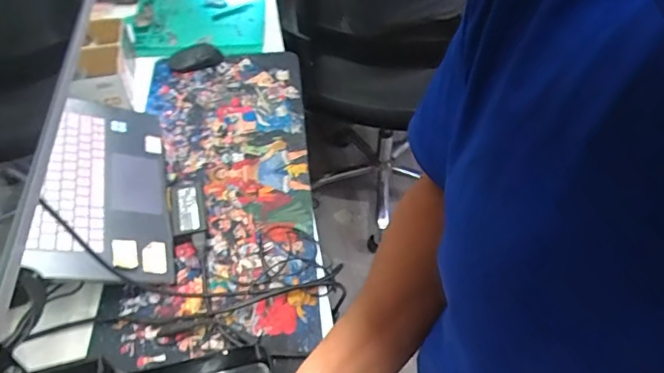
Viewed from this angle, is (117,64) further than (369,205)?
No

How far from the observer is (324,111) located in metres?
1.457

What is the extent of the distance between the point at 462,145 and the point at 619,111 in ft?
0.349

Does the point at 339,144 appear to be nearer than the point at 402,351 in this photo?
No

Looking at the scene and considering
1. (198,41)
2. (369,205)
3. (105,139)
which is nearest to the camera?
(105,139)

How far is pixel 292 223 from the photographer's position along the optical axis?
2.477 ft

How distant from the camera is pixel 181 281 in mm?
677

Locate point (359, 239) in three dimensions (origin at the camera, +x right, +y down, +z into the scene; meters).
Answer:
(0.092, 0.178, 1.658)

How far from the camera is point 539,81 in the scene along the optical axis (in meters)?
0.221

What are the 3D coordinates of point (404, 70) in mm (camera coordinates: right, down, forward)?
(185, -296, 1273)

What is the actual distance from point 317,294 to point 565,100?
519 millimetres

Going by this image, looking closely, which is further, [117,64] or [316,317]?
[117,64]

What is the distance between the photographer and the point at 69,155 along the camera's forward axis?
697mm

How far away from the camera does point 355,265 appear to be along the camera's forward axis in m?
1.528

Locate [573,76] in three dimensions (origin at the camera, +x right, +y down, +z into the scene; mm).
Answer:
(98, -45, 203)

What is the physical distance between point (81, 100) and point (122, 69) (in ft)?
0.484

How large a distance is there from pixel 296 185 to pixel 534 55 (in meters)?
0.598

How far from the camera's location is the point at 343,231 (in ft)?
5.539

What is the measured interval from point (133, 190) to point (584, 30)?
65.6 cm

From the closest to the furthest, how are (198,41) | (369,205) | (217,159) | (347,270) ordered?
(217,159)
(198,41)
(347,270)
(369,205)

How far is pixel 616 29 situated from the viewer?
193mm

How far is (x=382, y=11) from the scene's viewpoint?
1.226 m

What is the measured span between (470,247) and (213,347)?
1.517 feet
